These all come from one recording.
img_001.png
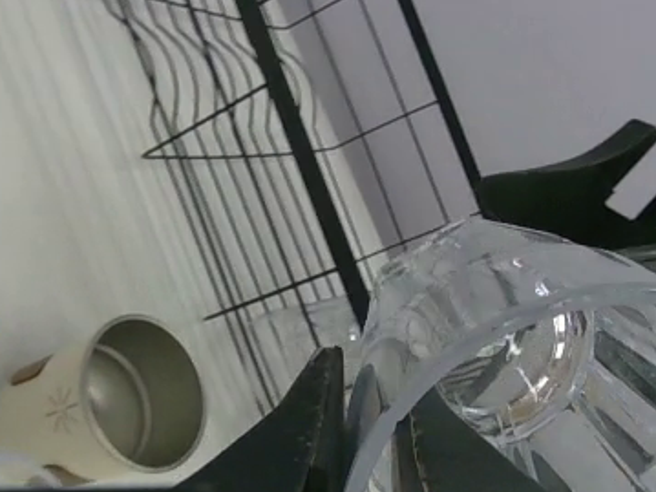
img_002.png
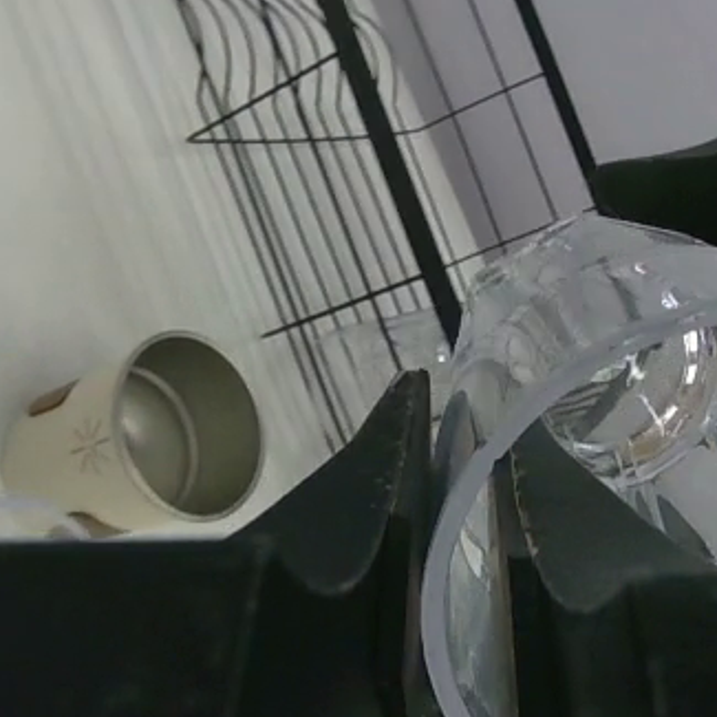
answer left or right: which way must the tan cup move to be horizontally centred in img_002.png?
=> right
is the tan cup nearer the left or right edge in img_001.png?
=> left
